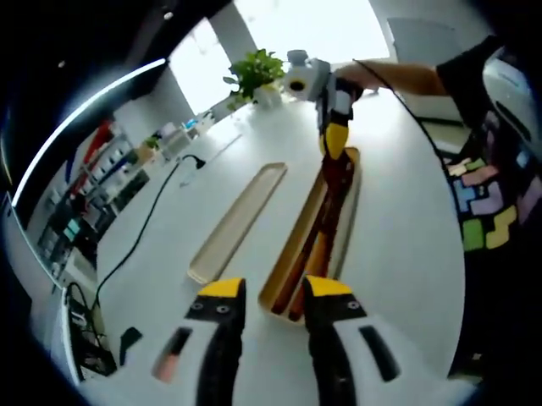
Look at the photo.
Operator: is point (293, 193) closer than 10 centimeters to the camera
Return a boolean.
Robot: False
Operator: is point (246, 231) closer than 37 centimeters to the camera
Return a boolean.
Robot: True
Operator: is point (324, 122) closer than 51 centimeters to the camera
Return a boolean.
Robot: True
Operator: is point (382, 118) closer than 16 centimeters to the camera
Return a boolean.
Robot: False
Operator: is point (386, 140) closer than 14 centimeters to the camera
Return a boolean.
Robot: False
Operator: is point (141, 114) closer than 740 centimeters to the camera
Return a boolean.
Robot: True
